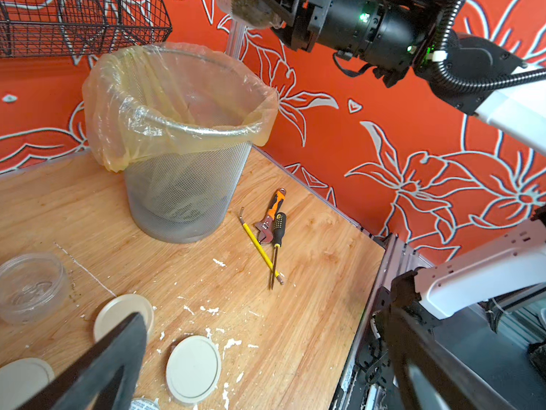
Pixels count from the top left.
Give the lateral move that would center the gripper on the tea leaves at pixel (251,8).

The side-to-side move that centers the gripper on the tea leaves at pixel (251,8) is 1.5 cm to the left.

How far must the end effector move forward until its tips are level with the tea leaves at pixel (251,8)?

The forward distance from the fingertips along the tool axis to the tea leaves at pixel (251,8) is 28.2 cm.

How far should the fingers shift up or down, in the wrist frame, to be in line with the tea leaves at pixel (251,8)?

In the gripper frame, the vertical correction needed to align with the tea leaves at pixel (251,8) is 13.0 cm up.

